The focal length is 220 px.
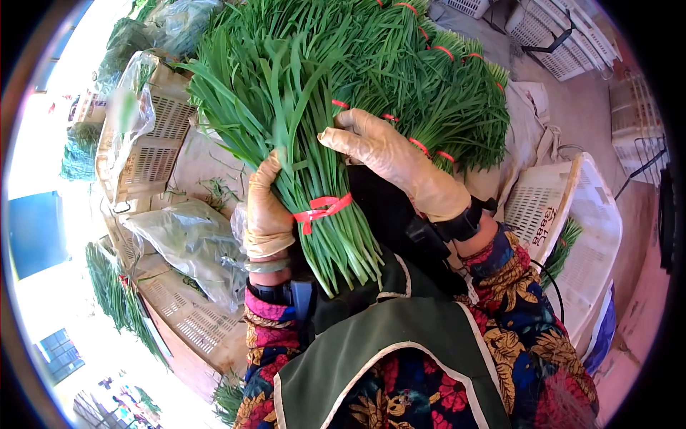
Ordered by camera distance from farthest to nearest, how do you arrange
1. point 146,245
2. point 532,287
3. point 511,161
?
point 146,245, point 511,161, point 532,287

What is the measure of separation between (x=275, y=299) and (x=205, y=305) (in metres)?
0.749

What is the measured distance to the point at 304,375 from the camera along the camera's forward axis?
18.4cm

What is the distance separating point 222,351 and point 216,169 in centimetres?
76.7

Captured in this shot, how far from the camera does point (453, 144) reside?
600mm

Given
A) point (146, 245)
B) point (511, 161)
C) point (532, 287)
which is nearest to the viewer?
point (532, 287)

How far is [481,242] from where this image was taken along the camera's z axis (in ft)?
0.744

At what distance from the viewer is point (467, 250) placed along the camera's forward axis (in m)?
0.247

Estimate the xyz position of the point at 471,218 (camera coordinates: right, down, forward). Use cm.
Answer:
(14.9, -0.2, 22.0)

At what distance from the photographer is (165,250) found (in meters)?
0.651

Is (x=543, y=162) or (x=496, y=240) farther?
(x=543, y=162)

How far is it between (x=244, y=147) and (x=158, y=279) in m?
0.923

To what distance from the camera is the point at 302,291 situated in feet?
0.925

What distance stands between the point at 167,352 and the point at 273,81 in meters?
1.089

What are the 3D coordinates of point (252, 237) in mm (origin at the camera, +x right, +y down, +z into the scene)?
(-110, 21, 255)

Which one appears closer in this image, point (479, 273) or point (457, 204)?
point (457, 204)

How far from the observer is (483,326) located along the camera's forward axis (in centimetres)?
16.8

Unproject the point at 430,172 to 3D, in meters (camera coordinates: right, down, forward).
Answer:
(0.092, -0.049, 0.211)

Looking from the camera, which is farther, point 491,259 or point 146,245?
point 146,245

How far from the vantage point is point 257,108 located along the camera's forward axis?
0.216 metres

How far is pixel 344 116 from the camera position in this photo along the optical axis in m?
0.256

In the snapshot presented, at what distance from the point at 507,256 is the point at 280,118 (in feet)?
1.041

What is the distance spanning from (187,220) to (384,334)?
876 millimetres
